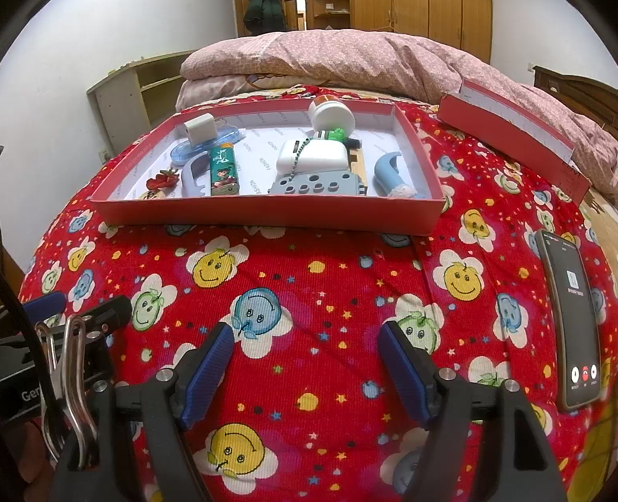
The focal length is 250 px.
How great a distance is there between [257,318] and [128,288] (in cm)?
10.0

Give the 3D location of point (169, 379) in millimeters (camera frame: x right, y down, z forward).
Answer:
(-48, 44, 66)

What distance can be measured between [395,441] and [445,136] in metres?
0.32

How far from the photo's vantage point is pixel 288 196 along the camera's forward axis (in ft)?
0.43

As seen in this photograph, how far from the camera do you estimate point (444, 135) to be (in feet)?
0.84

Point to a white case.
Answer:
(311, 156)

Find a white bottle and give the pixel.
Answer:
(331,114)

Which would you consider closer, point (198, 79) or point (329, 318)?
point (329, 318)

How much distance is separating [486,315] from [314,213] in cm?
12.1

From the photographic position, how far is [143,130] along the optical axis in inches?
38.32

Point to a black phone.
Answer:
(569, 324)

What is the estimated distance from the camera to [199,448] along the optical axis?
79mm

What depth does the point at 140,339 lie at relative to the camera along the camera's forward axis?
0.11 m

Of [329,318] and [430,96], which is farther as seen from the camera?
[430,96]

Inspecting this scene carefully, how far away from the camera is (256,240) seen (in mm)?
154

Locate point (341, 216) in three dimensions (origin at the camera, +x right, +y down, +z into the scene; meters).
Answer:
(0.019, -0.020, 0.141)

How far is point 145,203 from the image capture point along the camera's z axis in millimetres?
146

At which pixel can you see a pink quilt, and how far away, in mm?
[347, 61], 515 mm

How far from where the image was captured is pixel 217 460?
0.251 feet

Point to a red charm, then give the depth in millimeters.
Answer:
(161,180), 181 millimeters

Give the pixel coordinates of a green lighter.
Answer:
[224, 170]

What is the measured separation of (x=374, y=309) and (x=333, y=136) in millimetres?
150

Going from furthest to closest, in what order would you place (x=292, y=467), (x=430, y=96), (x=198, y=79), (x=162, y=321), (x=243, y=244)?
(x=198, y=79) > (x=430, y=96) > (x=243, y=244) > (x=162, y=321) > (x=292, y=467)
